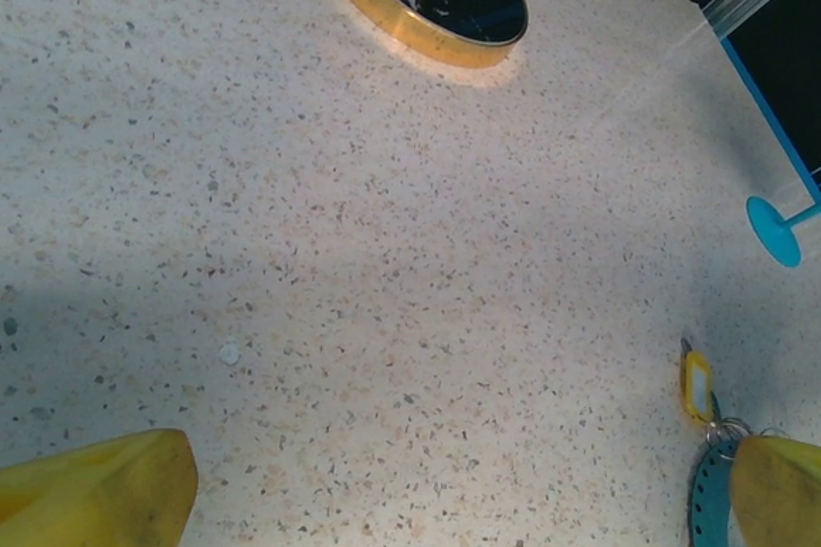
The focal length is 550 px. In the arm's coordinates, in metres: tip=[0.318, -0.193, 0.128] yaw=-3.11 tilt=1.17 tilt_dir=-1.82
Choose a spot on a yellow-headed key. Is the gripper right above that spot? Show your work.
Yellow-headed key: pixel (696, 384)
Spot straight below the gripper: (259, 542)
Error right in the image ≈ 0.244 m
Error up in the image ≈ 0.107 m
Image right, in the arm's axes = (cos(yaw), sin(yaw)) = (cos(-3.11), sin(-3.11)) = (-1.000, -0.032)
Image up, in the arm's axes = (-sin(yaw), cos(yaw)) = (0.032, -1.000)
Move = error right × image right + error up × image up = 0.244 × (-1.000, -0.032) + 0.107 × (0.032, -1.000) = (-0.241, -0.115) m
Goal = tip + move = (0.318, -0.193) + (-0.241, -0.115) = (0.077, -0.308) m
Length of the move = √((-0.241)² + (-0.115)²) = 0.267 m
Lined up (within 0.02 m)? 0.267 ≥ 0.02, so no
